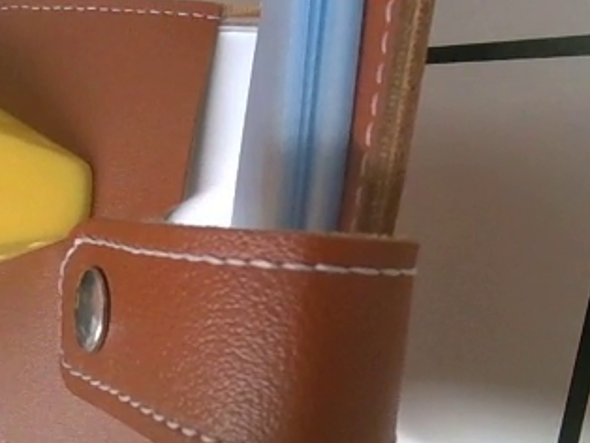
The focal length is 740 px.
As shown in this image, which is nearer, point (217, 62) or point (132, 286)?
point (132, 286)

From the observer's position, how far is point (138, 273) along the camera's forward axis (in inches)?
3.20

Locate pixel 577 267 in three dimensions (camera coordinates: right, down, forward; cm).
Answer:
(5.2, 0.9, 13.9)

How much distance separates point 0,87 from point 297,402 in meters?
0.117

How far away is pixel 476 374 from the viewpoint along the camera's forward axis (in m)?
0.153

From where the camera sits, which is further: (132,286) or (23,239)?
(23,239)

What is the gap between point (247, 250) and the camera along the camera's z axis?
2.78 inches

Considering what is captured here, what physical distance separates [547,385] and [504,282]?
0.022 metres

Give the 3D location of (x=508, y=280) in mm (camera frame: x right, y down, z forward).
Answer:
(43, 12, 150)

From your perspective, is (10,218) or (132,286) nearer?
(132,286)

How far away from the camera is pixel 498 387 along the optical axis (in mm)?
148

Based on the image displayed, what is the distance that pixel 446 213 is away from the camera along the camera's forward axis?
0.542ft

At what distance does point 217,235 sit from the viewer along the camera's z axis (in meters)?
0.073

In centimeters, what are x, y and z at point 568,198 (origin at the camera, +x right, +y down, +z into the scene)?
(5.2, -0.4, 14.3)

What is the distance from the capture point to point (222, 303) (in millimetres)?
73

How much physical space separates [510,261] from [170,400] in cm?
9.3

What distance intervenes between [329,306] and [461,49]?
4.49 inches

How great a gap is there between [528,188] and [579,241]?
16mm

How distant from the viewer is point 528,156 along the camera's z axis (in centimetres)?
15.1

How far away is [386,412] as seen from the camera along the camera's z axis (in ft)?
0.235
